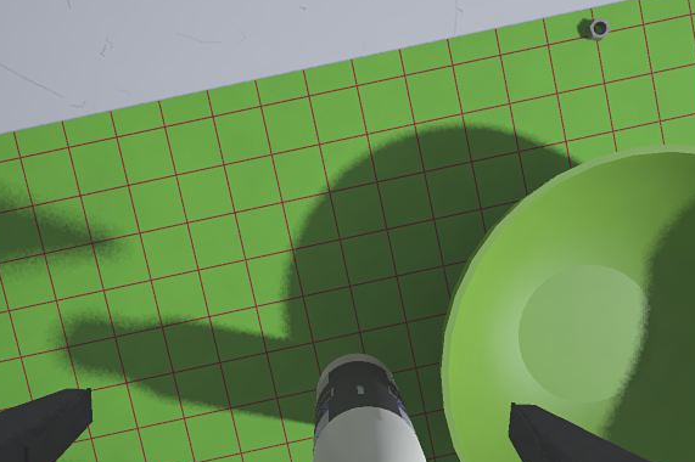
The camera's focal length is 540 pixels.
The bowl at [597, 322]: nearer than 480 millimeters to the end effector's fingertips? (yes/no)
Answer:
yes
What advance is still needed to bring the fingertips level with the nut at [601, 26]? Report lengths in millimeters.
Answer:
about 171 millimeters
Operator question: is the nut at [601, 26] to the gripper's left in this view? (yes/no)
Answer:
no
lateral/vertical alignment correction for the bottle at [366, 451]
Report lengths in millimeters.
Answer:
right 19 millimeters, down 35 millimeters
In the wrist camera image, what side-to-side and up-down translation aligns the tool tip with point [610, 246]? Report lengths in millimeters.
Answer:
right 152 millimeters, up 16 millimeters
